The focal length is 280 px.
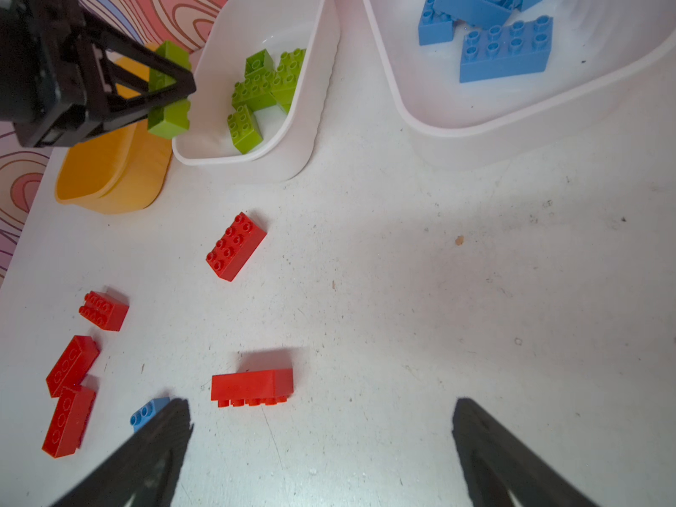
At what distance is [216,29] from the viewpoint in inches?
13.72

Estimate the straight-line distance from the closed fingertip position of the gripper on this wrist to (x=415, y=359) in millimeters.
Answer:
143

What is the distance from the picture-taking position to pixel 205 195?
14.12 inches

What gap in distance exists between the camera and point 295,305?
0.876 ft

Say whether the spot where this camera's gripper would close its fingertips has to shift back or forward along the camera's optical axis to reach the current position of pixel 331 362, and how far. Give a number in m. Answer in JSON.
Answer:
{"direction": "forward", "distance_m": 0.146}

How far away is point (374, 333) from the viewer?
23.5 cm

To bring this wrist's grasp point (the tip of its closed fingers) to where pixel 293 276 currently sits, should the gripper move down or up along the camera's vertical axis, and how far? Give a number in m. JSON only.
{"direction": "up", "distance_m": 0.029}

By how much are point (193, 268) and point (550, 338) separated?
1.116 feet

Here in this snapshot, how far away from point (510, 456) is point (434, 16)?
1.099 feet

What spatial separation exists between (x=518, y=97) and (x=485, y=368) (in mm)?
208

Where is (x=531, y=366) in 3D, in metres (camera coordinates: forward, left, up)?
(0.195, -0.125, -0.069)

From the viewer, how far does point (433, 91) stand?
0.28 meters

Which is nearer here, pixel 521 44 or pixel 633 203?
pixel 633 203

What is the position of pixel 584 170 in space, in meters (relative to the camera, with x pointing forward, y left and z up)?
(0.219, -0.177, 0.056)

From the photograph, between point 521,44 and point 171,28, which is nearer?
point 521,44

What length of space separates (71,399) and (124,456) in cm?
37.5

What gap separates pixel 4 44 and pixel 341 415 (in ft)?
0.99

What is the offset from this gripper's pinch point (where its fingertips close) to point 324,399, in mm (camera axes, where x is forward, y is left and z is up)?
(139, 4, -62)

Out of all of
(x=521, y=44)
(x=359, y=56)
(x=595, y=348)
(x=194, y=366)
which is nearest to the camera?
(x=595, y=348)

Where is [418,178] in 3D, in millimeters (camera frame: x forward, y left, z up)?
(261, -71, 63)

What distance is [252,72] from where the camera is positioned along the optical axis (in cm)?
36.9

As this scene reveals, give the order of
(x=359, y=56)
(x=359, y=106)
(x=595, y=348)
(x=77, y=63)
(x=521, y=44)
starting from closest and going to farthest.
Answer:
(x=77, y=63) → (x=595, y=348) → (x=521, y=44) → (x=359, y=106) → (x=359, y=56)

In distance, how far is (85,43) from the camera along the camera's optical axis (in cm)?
16.0

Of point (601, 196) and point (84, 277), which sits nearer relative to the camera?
point (601, 196)

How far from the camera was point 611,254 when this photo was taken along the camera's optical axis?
0.653 ft

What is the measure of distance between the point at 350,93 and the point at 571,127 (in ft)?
0.67

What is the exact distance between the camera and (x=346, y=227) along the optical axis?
0.27 meters
